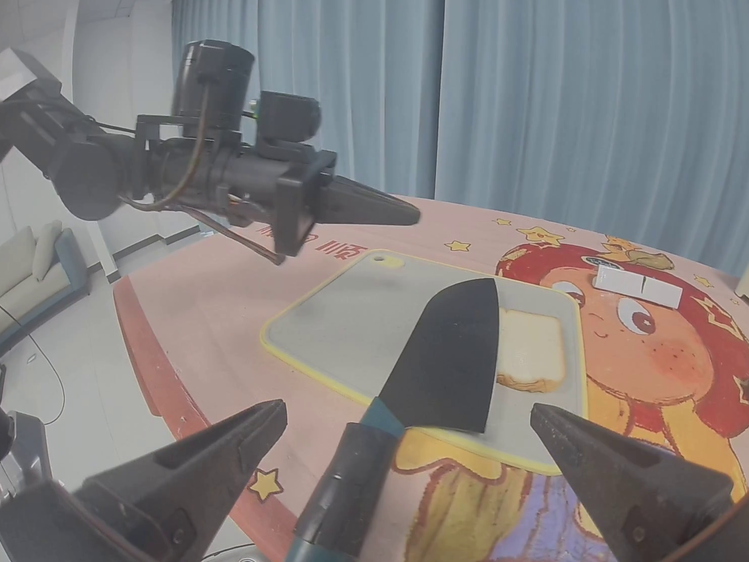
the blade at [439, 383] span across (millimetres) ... 66
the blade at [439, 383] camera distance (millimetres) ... 159
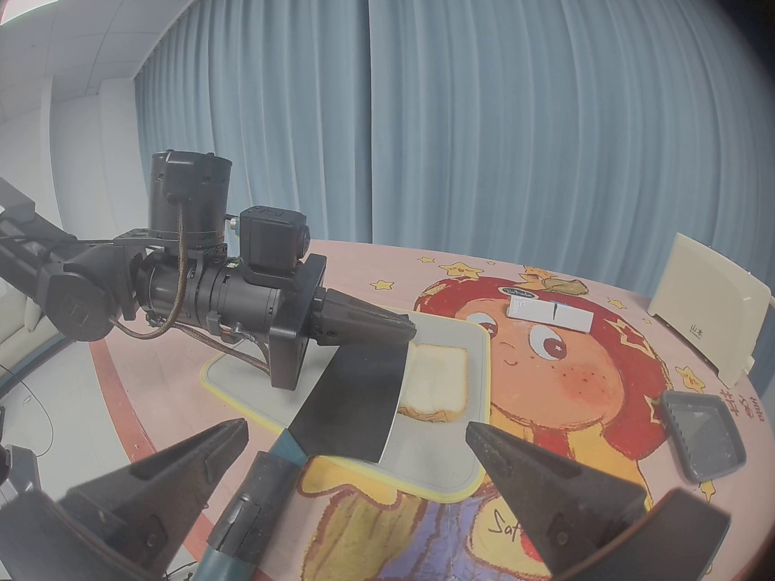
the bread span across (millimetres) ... 51
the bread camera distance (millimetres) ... 180
